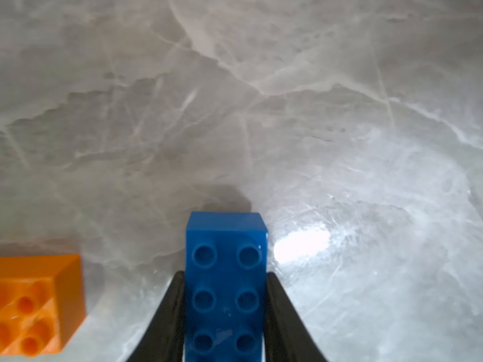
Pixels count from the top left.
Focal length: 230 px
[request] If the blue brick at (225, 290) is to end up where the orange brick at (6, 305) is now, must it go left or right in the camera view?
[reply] Left.
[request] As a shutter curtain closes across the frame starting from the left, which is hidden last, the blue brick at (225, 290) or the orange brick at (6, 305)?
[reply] The blue brick.
